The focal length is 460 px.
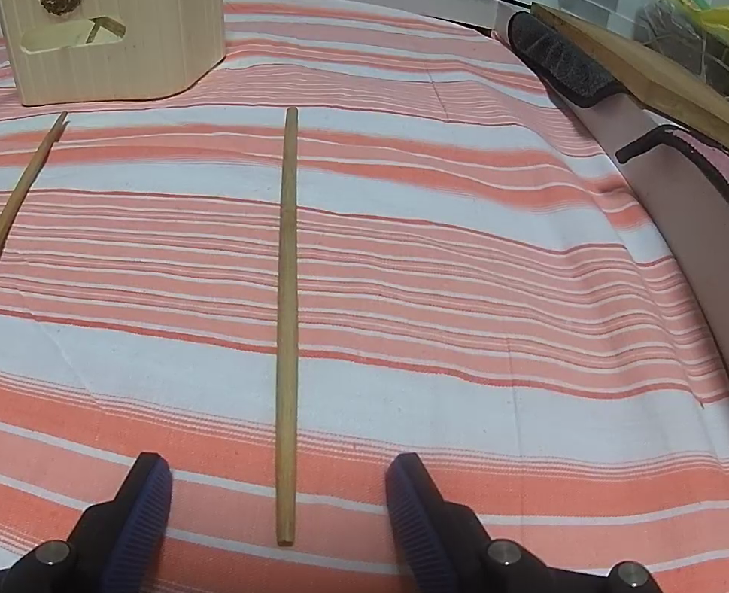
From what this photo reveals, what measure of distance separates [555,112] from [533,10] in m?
0.205

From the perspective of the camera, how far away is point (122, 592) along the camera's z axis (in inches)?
2.53

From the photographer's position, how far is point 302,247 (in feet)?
0.588

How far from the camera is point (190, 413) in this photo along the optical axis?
123 millimetres

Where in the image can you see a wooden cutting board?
(661, 68)

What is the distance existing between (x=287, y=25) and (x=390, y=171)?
328 mm

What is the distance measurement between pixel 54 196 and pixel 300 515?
7.57 inches

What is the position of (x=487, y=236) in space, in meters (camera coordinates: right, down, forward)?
(0.055, -0.027, 0.201)

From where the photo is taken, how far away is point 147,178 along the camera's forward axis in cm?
20.5

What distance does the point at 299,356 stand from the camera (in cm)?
14.3

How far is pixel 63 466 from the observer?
0.103m

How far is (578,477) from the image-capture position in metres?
0.124

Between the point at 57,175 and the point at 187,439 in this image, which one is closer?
the point at 187,439

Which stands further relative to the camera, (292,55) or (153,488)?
(292,55)

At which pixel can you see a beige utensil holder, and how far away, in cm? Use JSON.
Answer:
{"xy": [119, 22], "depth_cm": 23.6}

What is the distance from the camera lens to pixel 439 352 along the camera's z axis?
5.97 inches

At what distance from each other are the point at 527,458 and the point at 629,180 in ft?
0.671

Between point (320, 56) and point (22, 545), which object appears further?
point (320, 56)

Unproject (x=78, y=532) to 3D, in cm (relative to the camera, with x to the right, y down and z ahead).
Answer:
(-5.4, 4.6, 6.8)
